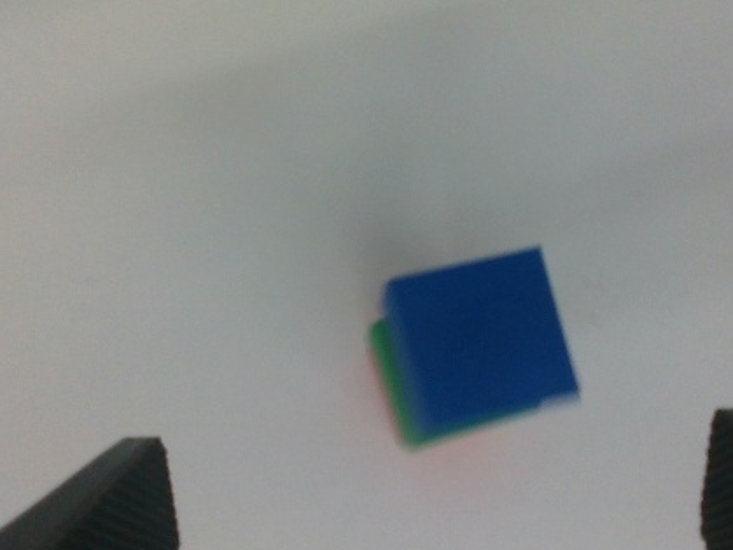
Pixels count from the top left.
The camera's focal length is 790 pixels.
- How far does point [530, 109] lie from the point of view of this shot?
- 41.9 centimetres
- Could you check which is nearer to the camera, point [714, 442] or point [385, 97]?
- point [714, 442]
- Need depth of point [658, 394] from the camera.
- 38.6 centimetres
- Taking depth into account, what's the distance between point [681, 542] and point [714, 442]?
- 30.9 centimetres
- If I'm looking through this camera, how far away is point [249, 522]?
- 37.6 centimetres
